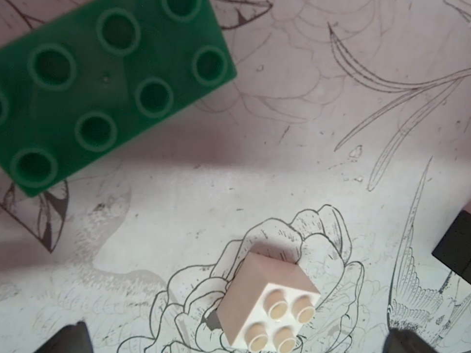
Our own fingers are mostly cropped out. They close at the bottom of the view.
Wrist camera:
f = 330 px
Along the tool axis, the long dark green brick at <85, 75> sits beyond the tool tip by 1.4 centimeters.
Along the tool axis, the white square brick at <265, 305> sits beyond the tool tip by 3.0 centimeters.
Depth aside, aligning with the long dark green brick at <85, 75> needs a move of 3.6 centimeters left and 7.1 centimeters up.
